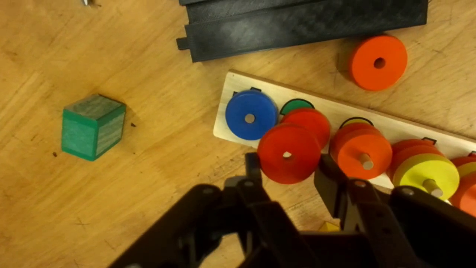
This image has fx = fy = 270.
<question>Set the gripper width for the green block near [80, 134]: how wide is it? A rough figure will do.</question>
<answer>5 centimeters.</answer>
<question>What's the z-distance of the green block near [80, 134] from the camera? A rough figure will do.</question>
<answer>20 centimeters.</answer>
